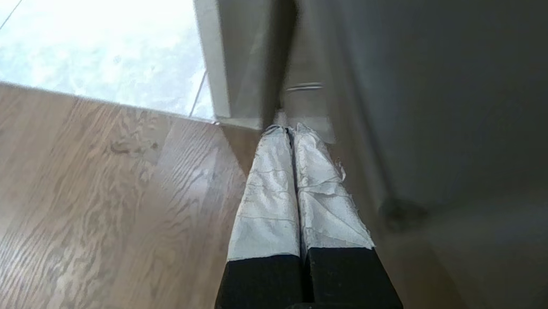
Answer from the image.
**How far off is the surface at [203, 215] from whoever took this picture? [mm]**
749 millimetres

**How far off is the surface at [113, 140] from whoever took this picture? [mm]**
813 millimetres

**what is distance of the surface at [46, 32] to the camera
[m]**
0.938 metres

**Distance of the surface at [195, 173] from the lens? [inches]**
31.1 inches

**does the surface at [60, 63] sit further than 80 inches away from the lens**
no

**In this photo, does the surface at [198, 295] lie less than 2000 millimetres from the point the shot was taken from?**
yes

